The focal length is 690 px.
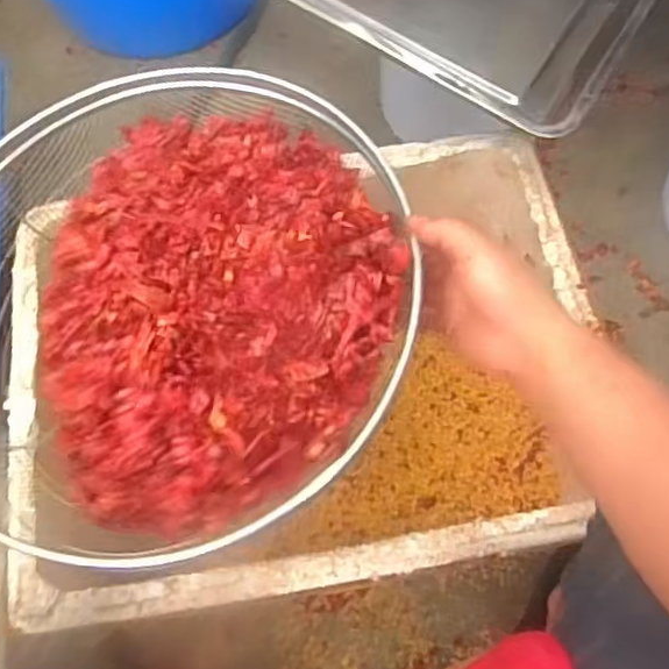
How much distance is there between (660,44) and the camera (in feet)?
3.923

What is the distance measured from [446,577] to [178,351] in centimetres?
56.4

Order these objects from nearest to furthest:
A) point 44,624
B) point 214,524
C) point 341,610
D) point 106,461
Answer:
point 214,524, point 106,461, point 44,624, point 341,610

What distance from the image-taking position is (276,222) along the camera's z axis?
0.529 metres

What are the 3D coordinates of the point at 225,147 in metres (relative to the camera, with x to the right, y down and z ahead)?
(-0.094, -0.161, 0.573)

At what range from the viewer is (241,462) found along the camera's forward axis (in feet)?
1.506

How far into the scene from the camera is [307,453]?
46.9 centimetres

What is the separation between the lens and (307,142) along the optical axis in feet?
1.835

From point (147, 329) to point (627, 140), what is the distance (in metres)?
0.869

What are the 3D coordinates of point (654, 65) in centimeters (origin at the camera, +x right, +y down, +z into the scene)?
(56.2, -47.8, 119.7)

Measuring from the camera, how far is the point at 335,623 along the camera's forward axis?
885 mm

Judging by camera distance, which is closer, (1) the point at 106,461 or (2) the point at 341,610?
(1) the point at 106,461

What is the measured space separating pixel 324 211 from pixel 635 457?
0.272 m

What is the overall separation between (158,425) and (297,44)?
32.49 inches

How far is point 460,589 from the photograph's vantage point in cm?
90.3

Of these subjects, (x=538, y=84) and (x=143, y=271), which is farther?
(x=538, y=84)

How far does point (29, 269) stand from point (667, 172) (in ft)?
2.977

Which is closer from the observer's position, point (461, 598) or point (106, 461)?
point (106, 461)

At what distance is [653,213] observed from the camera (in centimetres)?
103.7

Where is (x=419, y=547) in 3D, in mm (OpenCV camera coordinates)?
(76, 190, 653)

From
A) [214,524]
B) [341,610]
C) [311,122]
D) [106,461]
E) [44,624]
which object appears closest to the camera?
[214,524]

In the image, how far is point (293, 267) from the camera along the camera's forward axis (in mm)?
504

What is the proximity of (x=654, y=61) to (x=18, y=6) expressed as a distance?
3.755 ft
